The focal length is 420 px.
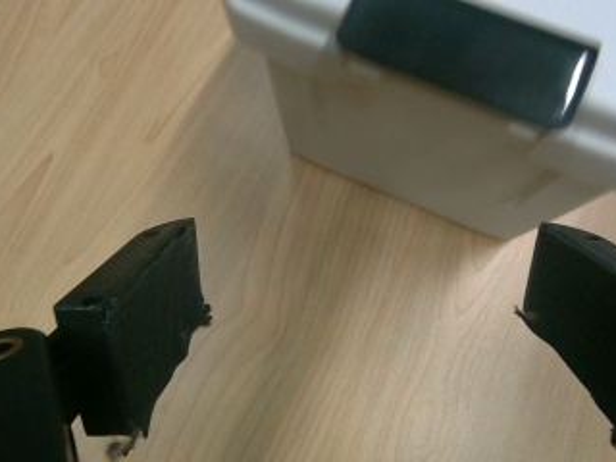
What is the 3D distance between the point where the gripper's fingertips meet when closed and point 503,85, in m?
0.063

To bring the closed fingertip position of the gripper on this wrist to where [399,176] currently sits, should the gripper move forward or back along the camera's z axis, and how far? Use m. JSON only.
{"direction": "forward", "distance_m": 0.113}

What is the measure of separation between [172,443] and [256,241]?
0.122 m

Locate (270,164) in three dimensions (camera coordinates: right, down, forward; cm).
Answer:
(-2.4, -4.3, 27.3)

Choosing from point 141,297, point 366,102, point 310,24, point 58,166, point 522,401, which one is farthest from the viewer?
point 58,166

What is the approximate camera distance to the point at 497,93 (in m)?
0.114

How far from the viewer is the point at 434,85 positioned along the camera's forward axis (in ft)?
0.387

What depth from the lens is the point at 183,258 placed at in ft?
0.300

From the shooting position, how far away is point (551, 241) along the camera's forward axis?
89 mm

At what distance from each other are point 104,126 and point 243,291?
0.149 meters

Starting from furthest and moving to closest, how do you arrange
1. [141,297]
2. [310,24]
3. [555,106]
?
[310,24] > [555,106] > [141,297]

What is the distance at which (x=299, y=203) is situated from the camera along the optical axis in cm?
26.5

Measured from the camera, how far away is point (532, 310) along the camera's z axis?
0.317 ft

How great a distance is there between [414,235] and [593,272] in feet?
0.588

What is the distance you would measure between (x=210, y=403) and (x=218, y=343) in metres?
0.033

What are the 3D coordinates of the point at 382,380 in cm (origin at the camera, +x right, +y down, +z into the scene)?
(4.2, 8.4, 23.5)

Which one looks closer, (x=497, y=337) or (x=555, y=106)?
(x=555, y=106)

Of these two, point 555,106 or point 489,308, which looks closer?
point 555,106

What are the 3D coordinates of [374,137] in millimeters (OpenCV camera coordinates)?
(31, -44, 195)

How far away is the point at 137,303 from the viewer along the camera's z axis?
7.3 centimetres

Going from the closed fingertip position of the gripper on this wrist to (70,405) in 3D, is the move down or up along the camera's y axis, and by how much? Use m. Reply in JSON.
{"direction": "down", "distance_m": 0.021}

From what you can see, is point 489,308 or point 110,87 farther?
point 110,87

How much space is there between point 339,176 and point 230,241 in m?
0.081

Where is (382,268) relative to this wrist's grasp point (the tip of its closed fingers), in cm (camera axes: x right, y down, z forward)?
(3.0, 1.5, 13.8)

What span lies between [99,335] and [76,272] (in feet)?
0.736

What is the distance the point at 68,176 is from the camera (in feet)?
0.912

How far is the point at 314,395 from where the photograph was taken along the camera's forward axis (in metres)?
0.235
